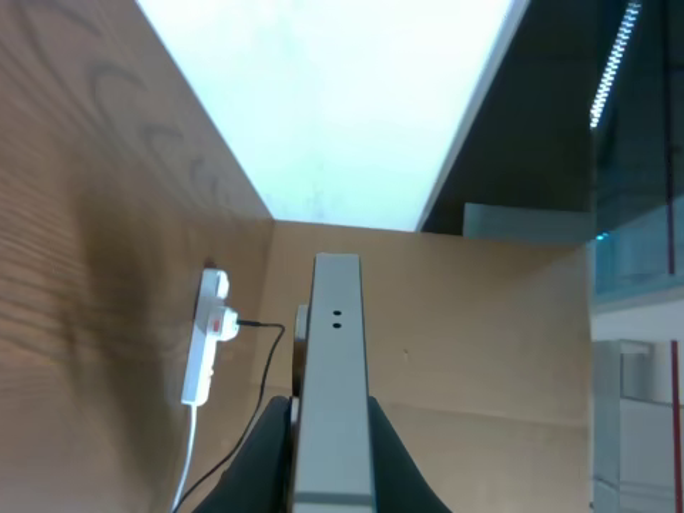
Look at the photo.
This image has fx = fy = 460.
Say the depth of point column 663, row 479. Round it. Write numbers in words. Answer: nine feet
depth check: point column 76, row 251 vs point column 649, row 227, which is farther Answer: point column 649, row 227
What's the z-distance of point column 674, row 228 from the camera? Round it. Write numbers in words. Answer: nine feet
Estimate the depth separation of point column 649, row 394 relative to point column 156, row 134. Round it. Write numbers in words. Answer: eight feet
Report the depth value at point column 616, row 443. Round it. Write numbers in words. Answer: ten feet
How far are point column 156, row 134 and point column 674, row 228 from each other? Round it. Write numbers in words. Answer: ten feet
